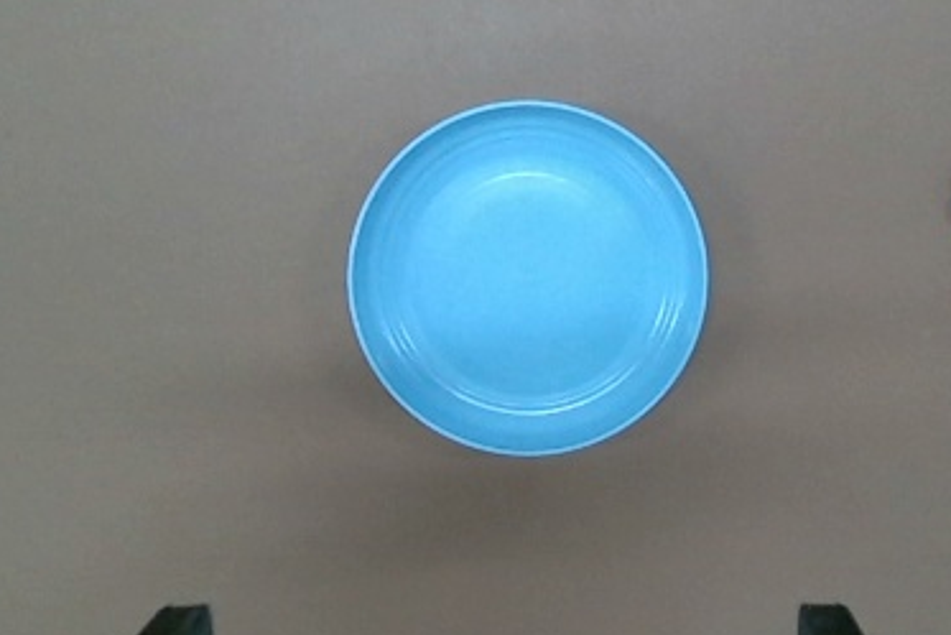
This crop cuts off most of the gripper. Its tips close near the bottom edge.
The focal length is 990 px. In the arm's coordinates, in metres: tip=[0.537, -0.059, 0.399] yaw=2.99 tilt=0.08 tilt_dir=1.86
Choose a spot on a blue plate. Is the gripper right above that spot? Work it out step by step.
Blue plate: at (526, 256)
Going straight down, the gripper lands at: (529, 252)
Error right in the image ≈ -0.002 m
Error up in the image ≈ -0.002 m
Image right, in the arm's axes = (cos(yaw), sin(yaw)) = (cos(2.99), sin(2.99)) = (-0.989, 0.151)
Image up, in the arm's axes = (-sin(yaw), cos(yaw)) = (-0.151, -0.989)
Move = error right * image right + error up * image up = -0.002 * (-0.989, 0.151) + (-0.002) * (-0.151, -0.989) = (0.002, 0.002) m
New position = tip + move = (0.537, -0.059) + (0.002, 0.002) = (0.539, -0.057) m
Distance to move = sqrt(0.002^2 + 0.002^2) = 0.003 m
Lined up (within 0.02 m)? 0.003 < 0.02, so yes
